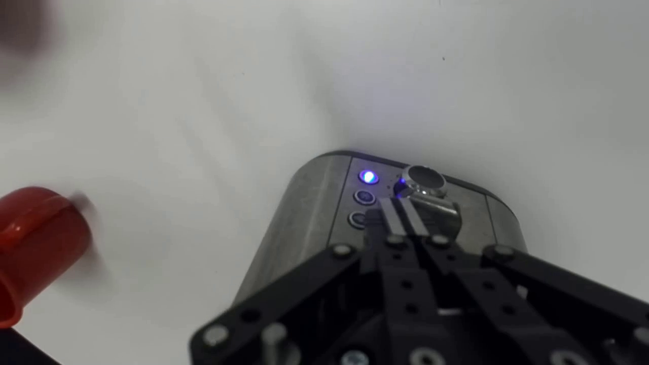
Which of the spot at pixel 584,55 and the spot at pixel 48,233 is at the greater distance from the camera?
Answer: the spot at pixel 48,233
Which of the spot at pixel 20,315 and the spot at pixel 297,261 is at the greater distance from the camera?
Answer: the spot at pixel 20,315
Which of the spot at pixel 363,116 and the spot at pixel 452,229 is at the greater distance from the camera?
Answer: the spot at pixel 363,116
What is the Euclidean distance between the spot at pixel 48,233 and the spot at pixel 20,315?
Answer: around 64 mm
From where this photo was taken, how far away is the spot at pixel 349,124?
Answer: around 248 mm
